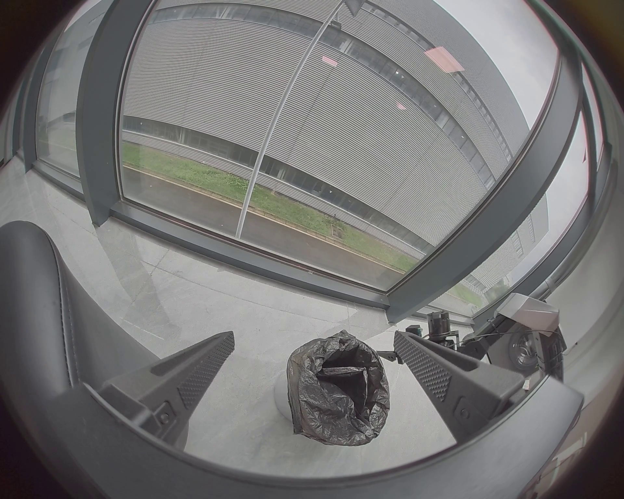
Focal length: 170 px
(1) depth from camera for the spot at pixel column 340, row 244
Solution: 683 mm
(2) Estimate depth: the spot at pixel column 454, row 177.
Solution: 471 mm
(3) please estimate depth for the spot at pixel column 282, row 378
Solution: 433 mm
